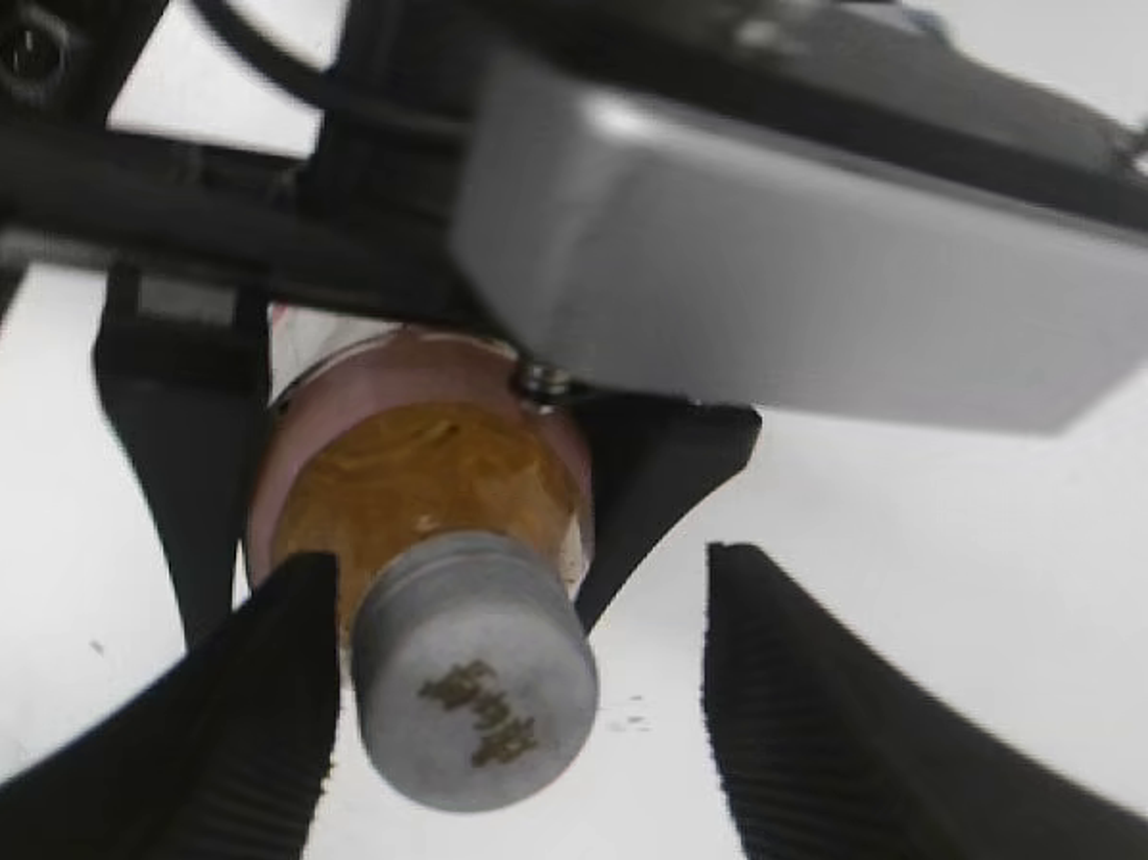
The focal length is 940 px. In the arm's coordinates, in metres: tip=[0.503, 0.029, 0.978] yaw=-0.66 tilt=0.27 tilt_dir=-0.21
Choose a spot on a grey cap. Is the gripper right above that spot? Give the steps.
Grey cap: pixel (478, 672)
Where the gripper would land: (529, 622)
Gap right in the image ≈ -0.009 m
Gap up in the image ≈ 0.002 m
Image right, in the arm's axes = (cos(yaw), sin(yaw)) = (cos(-0.66), sin(-0.66)) = (0.790, -0.613)
Image up, in the arm's axes = (-sin(yaw), cos(yaw)) = (0.613, 0.790)
Move = gap right × image right + gap up × image up = -0.009 × (0.790, -0.613) + 0.002 × (0.613, 0.790) = (-0.006, 0.007) m
New position = tip + move = (0.503, 0.029) + (-0.006, 0.007) = (0.497, 0.036) m
Distance to move = √((-0.006)² + 0.007²) = 0.009 m
Lined up (within 0.02 m)? 0.009 < 0.02, so yes
